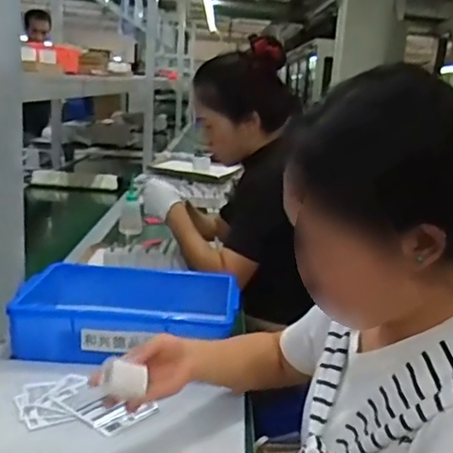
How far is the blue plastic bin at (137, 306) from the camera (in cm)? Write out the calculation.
Edges: (7, 309), (236, 321)
True size: about 40.9 cm
Apparent size = sqrt((236 - 7)^2 + (321 - 309)^2) = 229 px
Focal length: about 600 px
Depth = focal length * true size / apparent size = 600 * 40.9 / 229 = 107.2 cm
